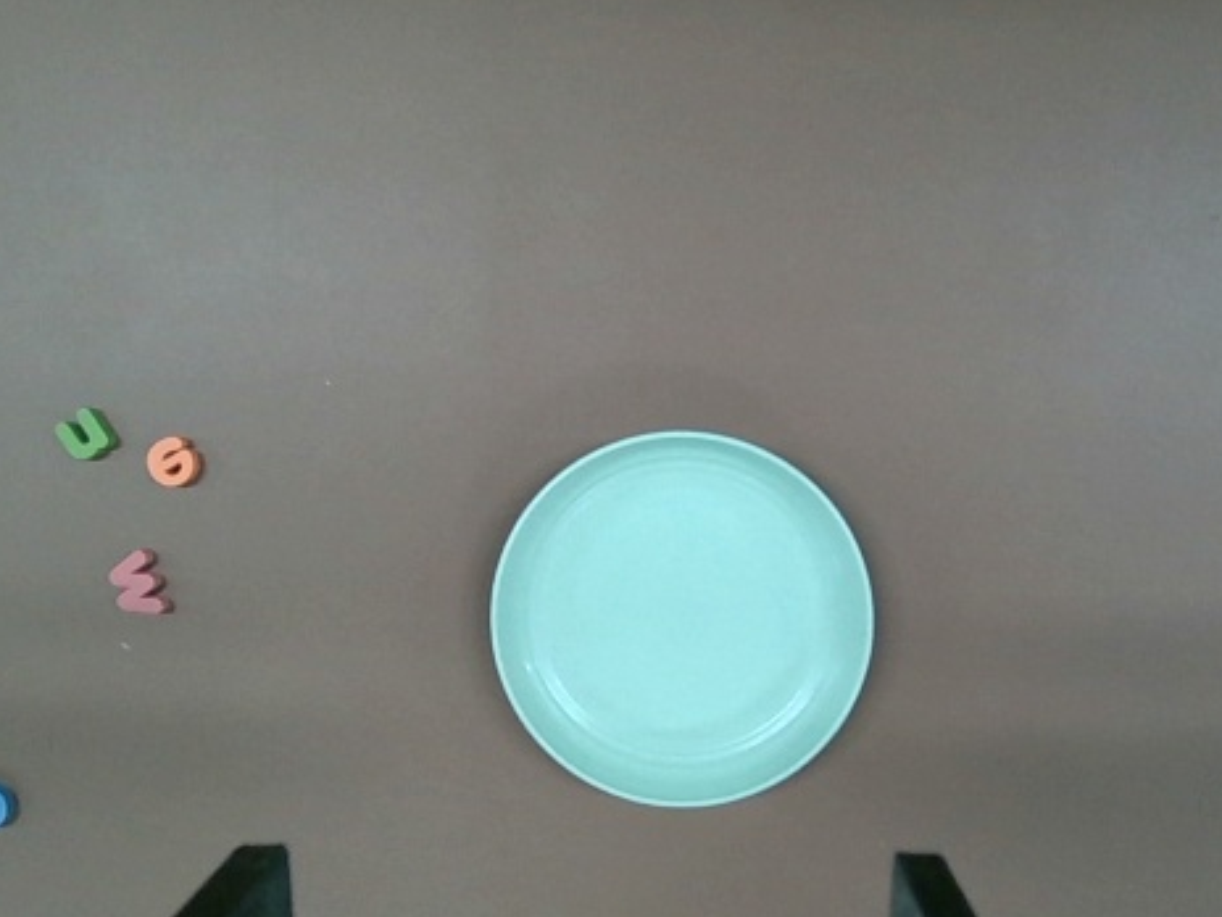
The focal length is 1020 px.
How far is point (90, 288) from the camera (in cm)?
54.5
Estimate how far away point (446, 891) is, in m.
0.575
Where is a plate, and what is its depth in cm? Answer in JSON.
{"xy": [680, 591], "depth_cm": 54.4}
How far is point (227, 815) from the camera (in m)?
0.575
